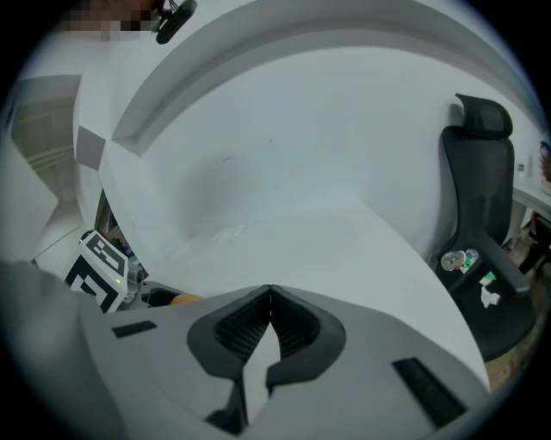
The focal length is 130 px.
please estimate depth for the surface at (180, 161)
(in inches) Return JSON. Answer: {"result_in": 19.3}
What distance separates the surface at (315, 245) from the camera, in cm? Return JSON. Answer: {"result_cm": 30.2}
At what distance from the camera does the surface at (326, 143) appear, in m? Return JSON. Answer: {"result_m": 0.361}
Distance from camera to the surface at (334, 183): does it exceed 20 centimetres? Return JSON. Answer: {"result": true}
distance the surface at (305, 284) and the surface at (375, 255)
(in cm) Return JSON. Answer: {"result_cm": 14.7}
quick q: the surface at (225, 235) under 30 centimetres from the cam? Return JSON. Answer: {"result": false}
